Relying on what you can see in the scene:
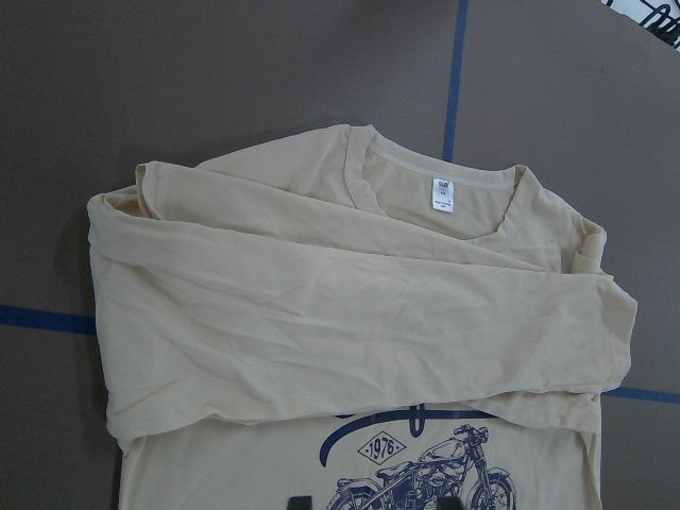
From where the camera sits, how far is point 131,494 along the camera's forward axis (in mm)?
277

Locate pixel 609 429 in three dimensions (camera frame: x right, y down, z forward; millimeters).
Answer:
(254, 162, 465)

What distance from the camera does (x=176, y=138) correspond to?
1.024 ft

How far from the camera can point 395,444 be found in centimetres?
36.0

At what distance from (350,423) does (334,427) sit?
0.013 m

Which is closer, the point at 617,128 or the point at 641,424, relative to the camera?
the point at 641,424

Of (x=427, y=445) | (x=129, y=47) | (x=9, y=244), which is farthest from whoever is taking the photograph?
(x=427, y=445)

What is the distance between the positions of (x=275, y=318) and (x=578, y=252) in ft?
0.996

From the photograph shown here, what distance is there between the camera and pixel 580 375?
1.381ft

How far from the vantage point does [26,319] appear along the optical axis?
0.265 meters

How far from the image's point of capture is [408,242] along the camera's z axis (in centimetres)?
37.8

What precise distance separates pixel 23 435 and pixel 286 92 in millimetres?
263

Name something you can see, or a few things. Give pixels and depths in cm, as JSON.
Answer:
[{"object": "folded sleeves", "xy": [352, 319], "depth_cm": 34.7}]

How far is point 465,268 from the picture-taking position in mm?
400

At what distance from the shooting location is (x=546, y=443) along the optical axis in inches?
16.78

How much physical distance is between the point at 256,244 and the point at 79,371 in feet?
0.404

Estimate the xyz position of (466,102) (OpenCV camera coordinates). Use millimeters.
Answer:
(109, -134, 426)

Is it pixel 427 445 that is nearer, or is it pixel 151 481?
pixel 151 481
